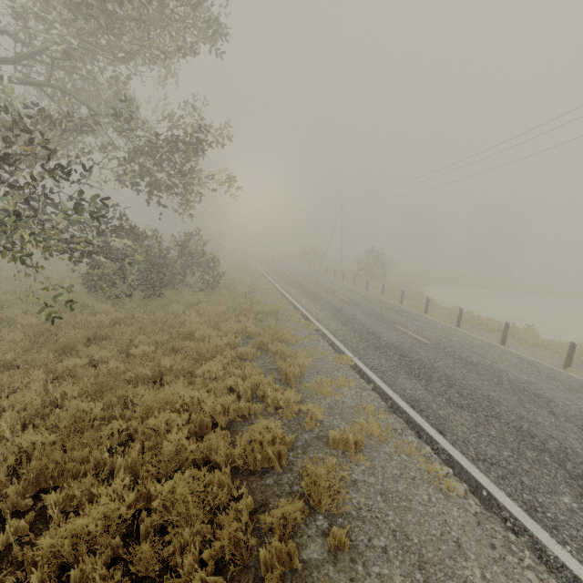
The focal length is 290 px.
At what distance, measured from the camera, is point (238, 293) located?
17.1 m

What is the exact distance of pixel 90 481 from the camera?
3881 millimetres

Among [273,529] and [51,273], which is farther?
[51,273]

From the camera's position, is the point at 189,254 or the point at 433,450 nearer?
the point at 433,450

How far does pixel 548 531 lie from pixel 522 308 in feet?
98.4

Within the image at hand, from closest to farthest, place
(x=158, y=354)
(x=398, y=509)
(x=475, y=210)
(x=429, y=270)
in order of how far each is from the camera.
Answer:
1. (x=398, y=509)
2. (x=158, y=354)
3. (x=475, y=210)
4. (x=429, y=270)

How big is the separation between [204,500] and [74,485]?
1688 millimetres

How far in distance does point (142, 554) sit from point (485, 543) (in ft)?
13.6

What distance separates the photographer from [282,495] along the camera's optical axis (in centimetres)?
416

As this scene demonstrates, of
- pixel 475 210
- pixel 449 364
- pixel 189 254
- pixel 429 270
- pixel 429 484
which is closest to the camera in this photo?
pixel 429 484

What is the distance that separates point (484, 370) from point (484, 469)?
4895 mm

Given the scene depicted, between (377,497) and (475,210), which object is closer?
(377,497)

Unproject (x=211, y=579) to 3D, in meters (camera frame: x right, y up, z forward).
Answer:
(-0.81, -2.94, 2.97)

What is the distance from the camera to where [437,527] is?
389cm

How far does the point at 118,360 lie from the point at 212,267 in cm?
1123

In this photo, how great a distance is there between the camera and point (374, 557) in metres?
3.44

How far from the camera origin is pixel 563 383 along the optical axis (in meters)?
8.66

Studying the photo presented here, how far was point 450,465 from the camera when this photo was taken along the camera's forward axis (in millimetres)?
4992

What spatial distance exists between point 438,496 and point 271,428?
2.75 metres

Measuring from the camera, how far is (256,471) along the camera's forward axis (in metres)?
4.58

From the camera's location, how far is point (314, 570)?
3236 millimetres

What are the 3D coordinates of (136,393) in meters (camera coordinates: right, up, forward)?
(-3.13, -2.07, 5.88)
